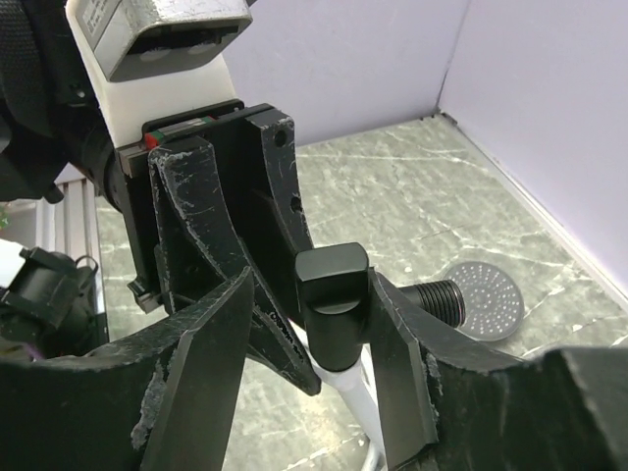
**Question:** How far into the scene is the spot at pixel (x=337, y=111), counting from the camera? [inches] Number only.
**Answer:** 30.9

**Question:** Is the separation between the spot at pixel (x=429, y=22) and the camera under 20 inches?
**Answer:** No

**Question:** Find the depth of the spot at pixel (x=498, y=59). [inches] Number only.
**Answer:** 27.4

**Question:** Give the depth of the spot at pixel (x=353, y=74) relative to the camera. [inches] Number only.
**Answer:** 28.9

